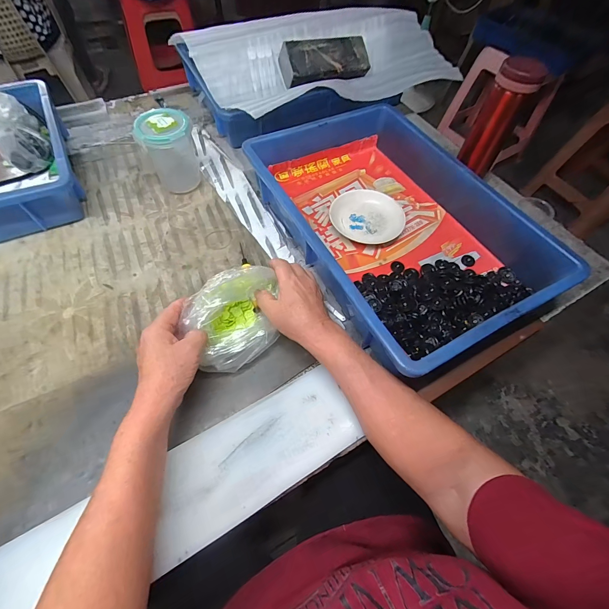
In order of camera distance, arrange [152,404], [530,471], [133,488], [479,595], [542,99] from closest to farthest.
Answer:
1. [479,595]
2. [133,488]
3. [152,404]
4. [530,471]
5. [542,99]

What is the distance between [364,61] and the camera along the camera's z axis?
0.563 metres

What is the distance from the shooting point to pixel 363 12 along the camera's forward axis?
60.8cm

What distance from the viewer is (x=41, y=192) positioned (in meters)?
0.418

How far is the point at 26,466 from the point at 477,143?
0.730 metres

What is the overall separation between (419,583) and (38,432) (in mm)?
391

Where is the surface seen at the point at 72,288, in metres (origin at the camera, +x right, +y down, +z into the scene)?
(-0.319, -0.023, 0.430)

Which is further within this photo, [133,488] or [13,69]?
[13,69]

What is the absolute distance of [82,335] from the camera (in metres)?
0.396

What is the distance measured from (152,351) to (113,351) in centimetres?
13.0

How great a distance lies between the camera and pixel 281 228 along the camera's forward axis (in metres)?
0.499

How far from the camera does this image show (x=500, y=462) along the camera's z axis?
277mm

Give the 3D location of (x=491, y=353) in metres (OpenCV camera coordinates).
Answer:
(0.244, 0.064, 0.406)

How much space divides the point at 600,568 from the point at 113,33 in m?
2.517

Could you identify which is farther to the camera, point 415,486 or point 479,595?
point 415,486

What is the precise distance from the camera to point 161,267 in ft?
1.487

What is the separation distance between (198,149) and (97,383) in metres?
0.445

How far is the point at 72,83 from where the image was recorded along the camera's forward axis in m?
1.210

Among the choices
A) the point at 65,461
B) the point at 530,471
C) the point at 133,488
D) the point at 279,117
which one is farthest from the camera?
the point at 530,471

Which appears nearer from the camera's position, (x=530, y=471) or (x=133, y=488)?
(x=133, y=488)

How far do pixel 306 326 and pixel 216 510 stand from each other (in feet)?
0.655

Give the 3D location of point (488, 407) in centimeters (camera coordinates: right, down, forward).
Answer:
(56.4, 31.6, 95.3)

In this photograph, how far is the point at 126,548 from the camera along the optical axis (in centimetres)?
22.8
